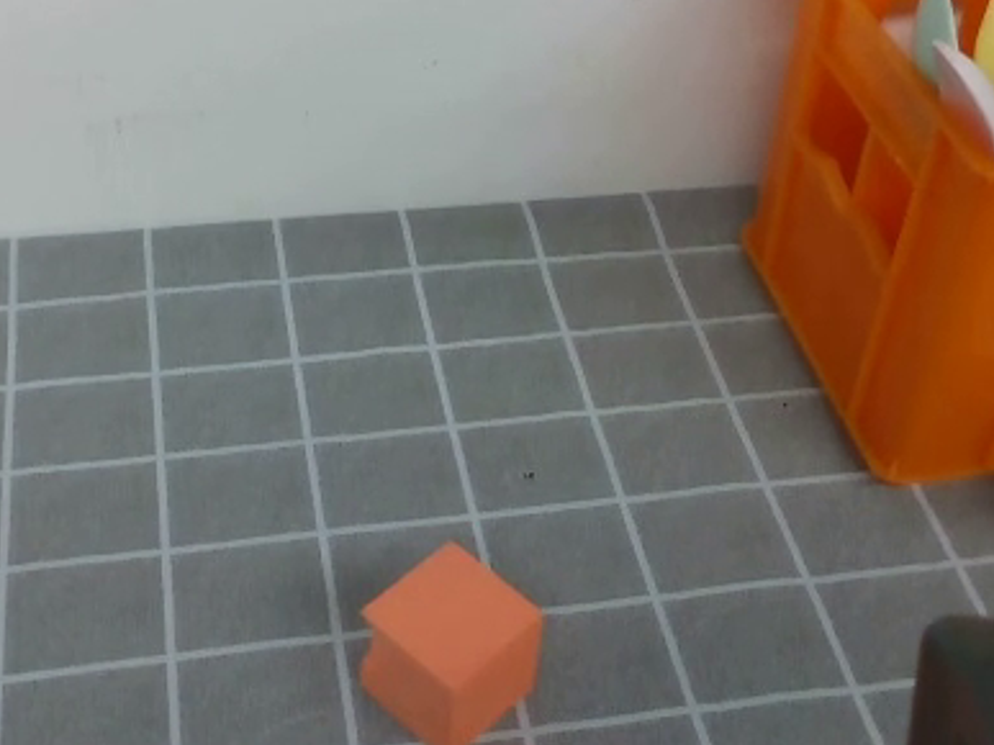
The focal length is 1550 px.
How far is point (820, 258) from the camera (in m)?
0.545
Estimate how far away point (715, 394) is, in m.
0.555
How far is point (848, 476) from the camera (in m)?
0.528
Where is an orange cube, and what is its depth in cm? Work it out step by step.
Location: (448, 669)
Opposite edges: (388, 708), (510, 586)
Apparent span = sqrt((510 - 388)^2 + (708 - 586)^2) = 173 px
True span: about 5.0 cm
Distance from the camera = focal length * true span / apparent span = 1550 * 5.0 / 173 = 44.8 cm
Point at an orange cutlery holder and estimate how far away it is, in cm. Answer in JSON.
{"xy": [972, 309], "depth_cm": 46.7}
